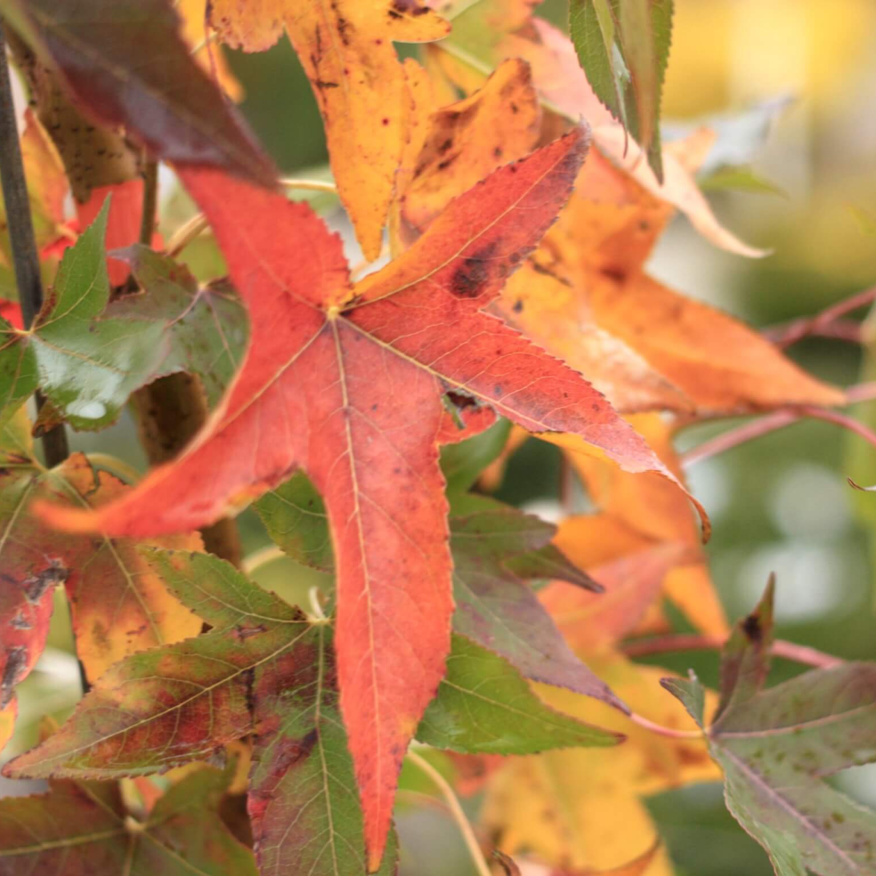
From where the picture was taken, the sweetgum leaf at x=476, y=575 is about 40.9 cm away.
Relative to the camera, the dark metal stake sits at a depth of 38.0 cm.
